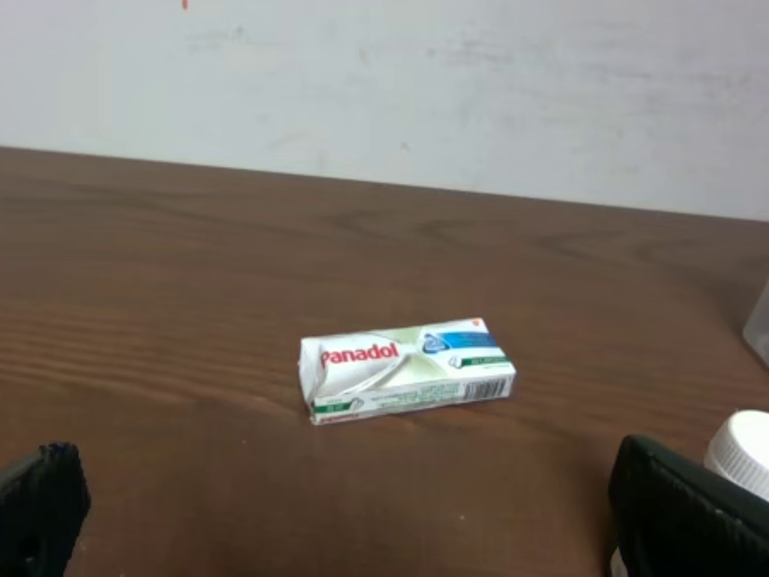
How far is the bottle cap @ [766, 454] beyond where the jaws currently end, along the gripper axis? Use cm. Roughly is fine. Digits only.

6

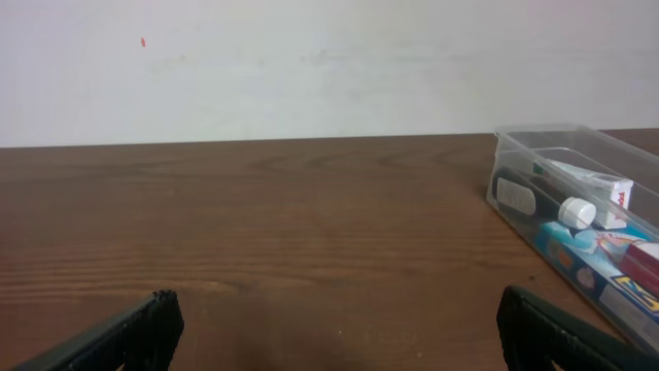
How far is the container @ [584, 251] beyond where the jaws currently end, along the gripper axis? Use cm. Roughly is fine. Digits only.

19

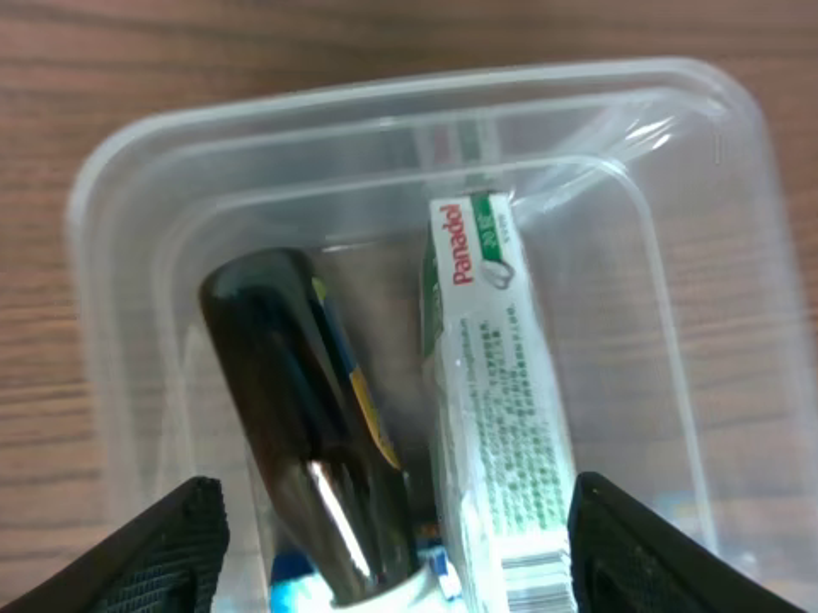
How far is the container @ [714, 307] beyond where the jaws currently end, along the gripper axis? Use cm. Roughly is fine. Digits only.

12

